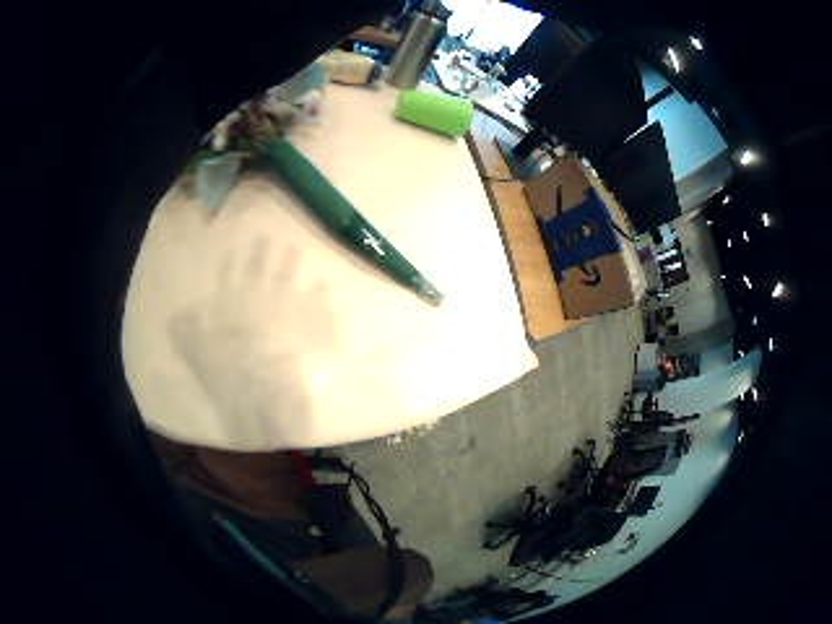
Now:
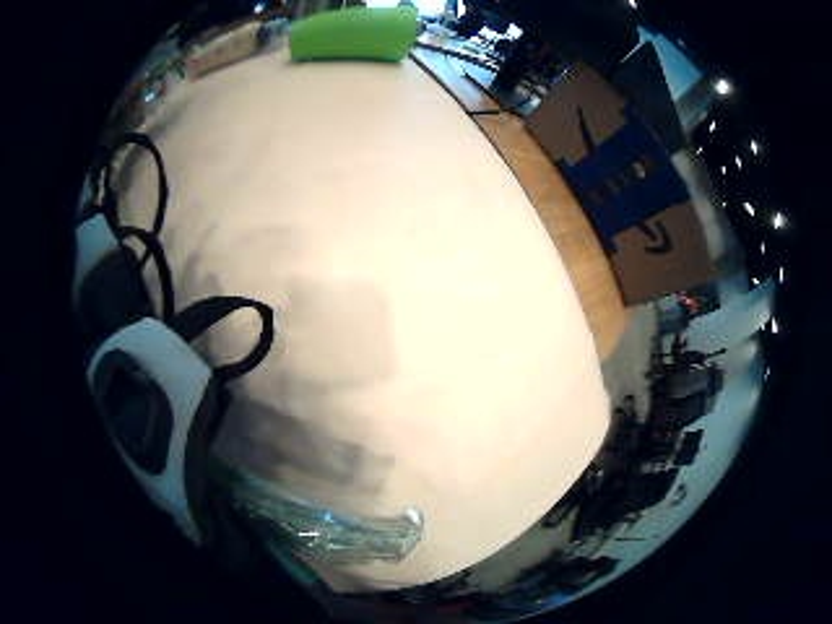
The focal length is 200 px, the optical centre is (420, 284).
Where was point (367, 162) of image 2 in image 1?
[436, 204]
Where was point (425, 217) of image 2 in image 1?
[453, 230]
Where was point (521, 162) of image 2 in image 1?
[508, 213]
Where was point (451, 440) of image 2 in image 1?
[448, 306]
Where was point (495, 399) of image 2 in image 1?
[466, 299]
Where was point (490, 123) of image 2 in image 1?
[496, 185]
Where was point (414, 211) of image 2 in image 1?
[450, 228]
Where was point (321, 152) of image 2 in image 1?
[420, 193]
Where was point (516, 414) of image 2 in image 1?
[474, 311]
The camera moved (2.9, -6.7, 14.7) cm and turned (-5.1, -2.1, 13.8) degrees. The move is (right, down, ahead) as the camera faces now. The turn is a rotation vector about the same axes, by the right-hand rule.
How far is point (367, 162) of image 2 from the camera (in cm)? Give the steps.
Same point in image 1: (436, 204)
Lens distortion: too large to triangulate
Depth by eye ~ 9.0 cm
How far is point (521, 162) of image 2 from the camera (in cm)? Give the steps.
Same point in image 1: (508, 213)
Lens distortion: too large to triangulate
Depth by eye ~ 20.0 cm
